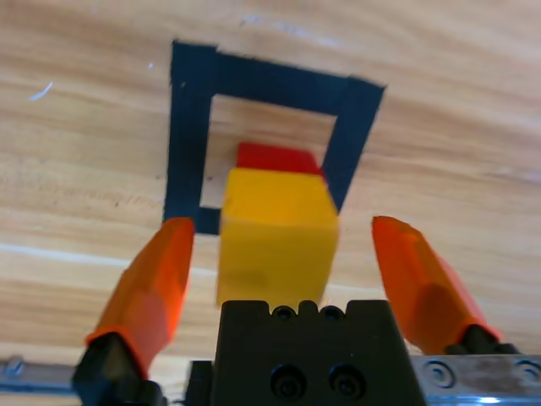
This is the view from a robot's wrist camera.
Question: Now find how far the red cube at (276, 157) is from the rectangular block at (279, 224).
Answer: Approximately 6.5 centimeters

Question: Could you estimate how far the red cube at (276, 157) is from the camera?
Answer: Approximately 16.3 centimeters

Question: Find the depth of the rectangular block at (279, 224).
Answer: Approximately 10.5 centimeters

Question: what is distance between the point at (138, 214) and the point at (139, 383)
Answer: Approximately 12.3 centimeters

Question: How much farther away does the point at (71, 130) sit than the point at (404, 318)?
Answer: Approximately 4.8 centimeters

